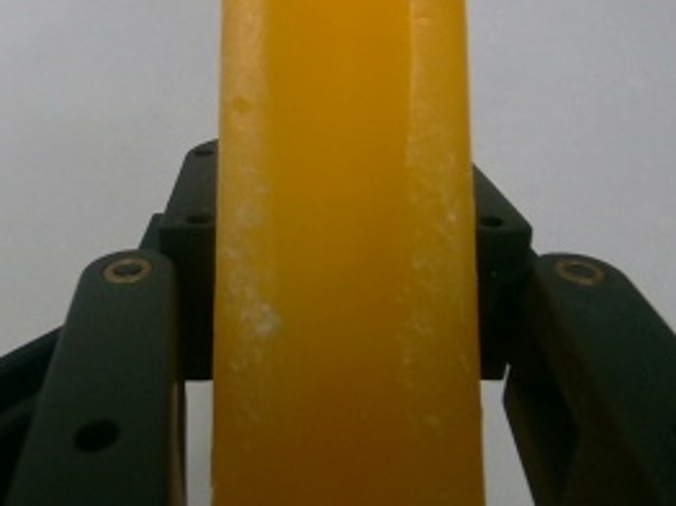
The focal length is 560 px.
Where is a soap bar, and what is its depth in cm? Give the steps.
Location: (348, 409)
Opposite edges: (219, 197), (471, 197)
Span in pixels = 471 - 219 = 252 px
Actual span ≈ 3.3 cm
Distance from the camera = focal length · actual span / span in pixels = 560 · 3.3 / 252 = 7.3 cm
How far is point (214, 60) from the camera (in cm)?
20.6
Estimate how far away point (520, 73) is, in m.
0.211
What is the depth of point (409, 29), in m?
0.074
